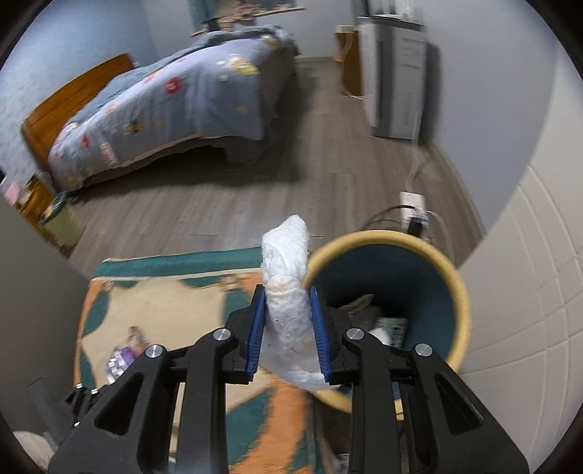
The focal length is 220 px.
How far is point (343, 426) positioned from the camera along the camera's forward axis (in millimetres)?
349

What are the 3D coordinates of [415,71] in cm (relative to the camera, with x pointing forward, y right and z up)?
(62.7, 52.9, 69.8)

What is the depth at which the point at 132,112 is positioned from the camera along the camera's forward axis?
0.736m

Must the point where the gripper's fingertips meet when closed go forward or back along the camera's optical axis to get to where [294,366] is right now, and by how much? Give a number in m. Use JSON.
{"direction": "back", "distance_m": 0.023}

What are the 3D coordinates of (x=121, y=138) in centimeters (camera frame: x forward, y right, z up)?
(82.5, -85.5, 51.3)

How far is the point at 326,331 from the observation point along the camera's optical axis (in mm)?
80

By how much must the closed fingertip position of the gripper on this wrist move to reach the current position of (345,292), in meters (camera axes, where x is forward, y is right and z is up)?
(0.277, 0.106, -0.066)

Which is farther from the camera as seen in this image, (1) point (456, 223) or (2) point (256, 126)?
(2) point (256, 126)

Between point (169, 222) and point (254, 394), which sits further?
point (169, 222)

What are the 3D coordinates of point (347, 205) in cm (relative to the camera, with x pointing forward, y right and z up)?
(71.5, 19.4, 10.9)

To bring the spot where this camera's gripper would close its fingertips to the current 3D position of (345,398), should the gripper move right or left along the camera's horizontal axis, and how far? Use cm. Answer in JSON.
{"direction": "right", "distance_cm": 6.4}

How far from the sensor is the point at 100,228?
2.994 ft

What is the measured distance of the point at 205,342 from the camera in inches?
2.79

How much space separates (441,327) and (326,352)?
311mm

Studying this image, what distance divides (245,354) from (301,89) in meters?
1.909

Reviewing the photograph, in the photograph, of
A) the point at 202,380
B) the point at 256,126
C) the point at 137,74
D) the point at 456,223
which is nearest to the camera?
the point at 202,380

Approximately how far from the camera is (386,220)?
2.151 ft

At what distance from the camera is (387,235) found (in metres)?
0.313

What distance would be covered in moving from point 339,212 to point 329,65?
2.484m

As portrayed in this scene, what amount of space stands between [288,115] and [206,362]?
4.531 feet

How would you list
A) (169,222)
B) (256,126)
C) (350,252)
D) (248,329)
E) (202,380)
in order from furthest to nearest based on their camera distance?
(169,222) → (256,126) → (350,252) → (248,329) → (202,380)

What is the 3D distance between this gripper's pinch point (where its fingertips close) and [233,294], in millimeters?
217

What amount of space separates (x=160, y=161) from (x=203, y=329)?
4.012 ft

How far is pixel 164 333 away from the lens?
0.310 m

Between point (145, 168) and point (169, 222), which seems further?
point (145, 168)

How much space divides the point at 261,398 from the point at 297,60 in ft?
11.533

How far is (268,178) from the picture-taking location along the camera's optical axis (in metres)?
0.859
